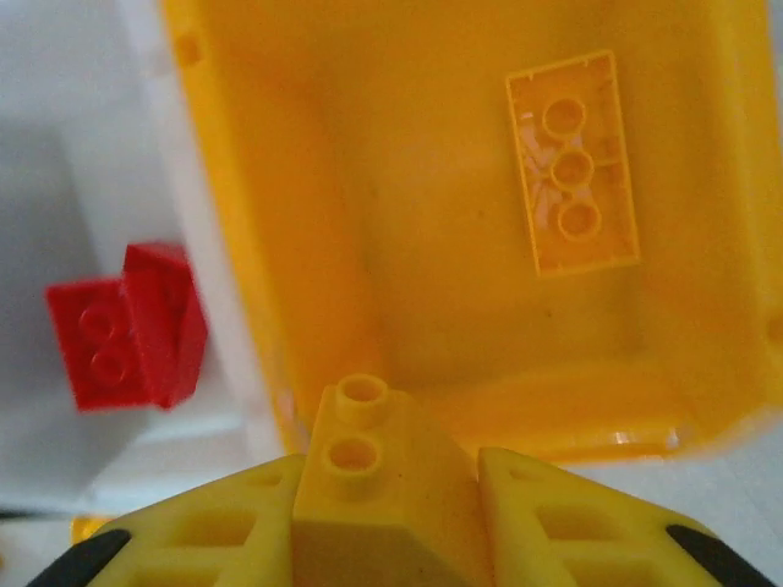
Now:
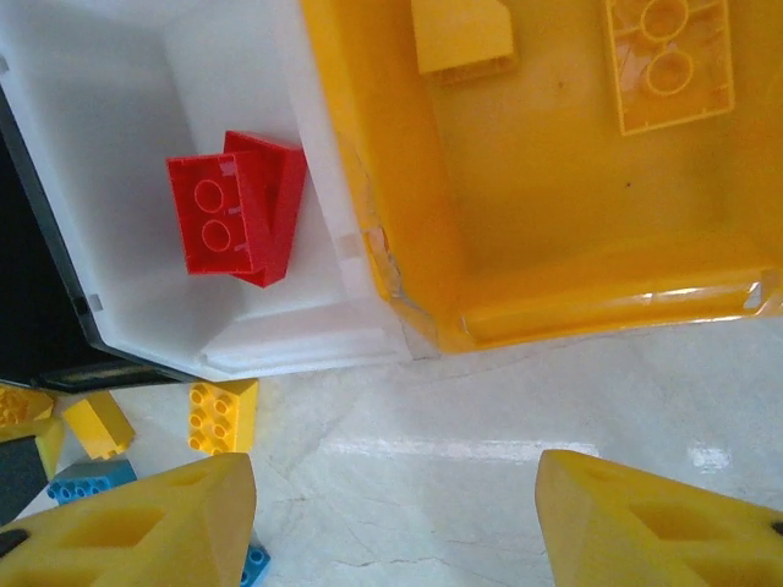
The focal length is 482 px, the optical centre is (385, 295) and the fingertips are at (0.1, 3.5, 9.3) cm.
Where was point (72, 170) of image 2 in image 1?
out of view
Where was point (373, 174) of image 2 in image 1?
[284, 337]
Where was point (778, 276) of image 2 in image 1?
[694, 432]
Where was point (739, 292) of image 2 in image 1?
[658, 440]
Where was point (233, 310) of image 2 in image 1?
[131, 430]
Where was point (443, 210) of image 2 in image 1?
[363, 337]
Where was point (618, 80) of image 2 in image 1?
[531, 222]
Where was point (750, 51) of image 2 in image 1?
[649, 211]
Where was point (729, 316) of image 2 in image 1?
[650, 455]
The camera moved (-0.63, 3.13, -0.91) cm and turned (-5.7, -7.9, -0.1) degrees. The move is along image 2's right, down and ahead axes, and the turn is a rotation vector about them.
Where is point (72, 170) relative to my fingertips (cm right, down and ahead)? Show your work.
Match in image 1: out of view, so can't triangulate
Depth: about 18.5 cm
Right of the camera: about -12.2 cm
Down from the camera: about -4.8 cm
Offset = (right, down, depth) - fingertips = (-12.2, -4.8, 18.5) - (0.1, 3.5, 9.3) = (-12.3, -8.3, 9.2) cm
Between the fingers? no
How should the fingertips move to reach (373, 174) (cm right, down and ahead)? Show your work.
Match in image 1: (284, 337)
Lens distortion: small
Without the rotation = (284, 337) rotated by (5.7, 7.9, 0.1) degrees = (352, 288)
Disparity in y = 288 - 174 = 114 px
Pixels from centre = 288 - 295 = -7 px
Depth = (focal length * move down - pixels from centre * move ahead) / disparity = (482 * 3.13 - (-7) * (-0.91)) / 114 = (1508.66 - 6.37) / 114 = 1502.29 / 114 = 13.2 cm
Right of the camera = (x - centre x) * depth / focal length = (373 - 385) * 13.2 / 482 = -0.3 cm
Down from the camera = (y - centre y) * depth / focal length = (174 - 295) * 13.2 / 482 = -3.3 cm
Offset = (right, down, depth) - fingertips = (-0.3, -3.3, 13.2) - (0.1, 3.5, 9.3) = (-0.4, -6.8, 3.9) cm
Between the fingers? no
